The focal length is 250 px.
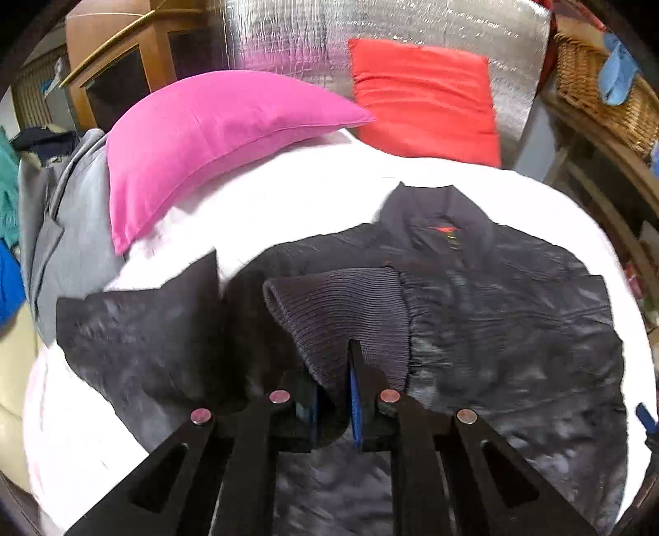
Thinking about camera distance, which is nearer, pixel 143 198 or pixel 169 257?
pixel 143 198

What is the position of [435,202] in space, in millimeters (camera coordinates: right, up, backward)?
(151, 116, -327)

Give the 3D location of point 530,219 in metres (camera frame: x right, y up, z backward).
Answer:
(0.373, 0.119, -0.350)

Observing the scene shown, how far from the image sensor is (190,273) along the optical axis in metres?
0.202

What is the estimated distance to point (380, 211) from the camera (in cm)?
31.7

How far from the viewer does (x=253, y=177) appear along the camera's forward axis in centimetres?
34.1

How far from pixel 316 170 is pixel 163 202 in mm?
223

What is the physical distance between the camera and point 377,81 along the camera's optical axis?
47.1cm

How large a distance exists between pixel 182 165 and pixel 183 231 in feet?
0.506

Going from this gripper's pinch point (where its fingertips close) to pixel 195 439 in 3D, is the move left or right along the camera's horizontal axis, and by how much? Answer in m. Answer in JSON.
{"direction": "left", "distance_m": 0.039}

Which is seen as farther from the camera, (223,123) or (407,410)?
(223,123)

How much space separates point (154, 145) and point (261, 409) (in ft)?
1.010

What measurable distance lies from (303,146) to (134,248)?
1.131 feet

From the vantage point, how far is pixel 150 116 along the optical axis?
22.0cm

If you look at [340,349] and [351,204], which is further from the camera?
[351,204]

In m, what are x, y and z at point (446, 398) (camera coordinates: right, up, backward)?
(0.097, -0.096, -0.179)

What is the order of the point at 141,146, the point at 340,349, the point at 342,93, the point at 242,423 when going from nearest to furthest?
1. the point at 242,423
2. the point at 340,349
3. the point at 141,146
4. the point at 342,93

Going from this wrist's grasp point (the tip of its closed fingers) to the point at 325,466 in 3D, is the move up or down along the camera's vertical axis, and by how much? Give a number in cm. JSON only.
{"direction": "down", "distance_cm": 11.2}

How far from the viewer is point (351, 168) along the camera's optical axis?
377mm

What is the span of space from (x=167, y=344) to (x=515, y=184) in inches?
25.73

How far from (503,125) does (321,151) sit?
691 millimetres

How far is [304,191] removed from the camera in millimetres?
353

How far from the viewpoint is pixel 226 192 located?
34.4 cm

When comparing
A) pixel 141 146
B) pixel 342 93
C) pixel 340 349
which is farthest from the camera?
pixel 342 93

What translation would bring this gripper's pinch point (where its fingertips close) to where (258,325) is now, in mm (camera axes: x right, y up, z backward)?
(-61, -1, -79)

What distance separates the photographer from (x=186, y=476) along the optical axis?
4.2cm

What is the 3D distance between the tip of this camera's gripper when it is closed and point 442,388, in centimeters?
12.1
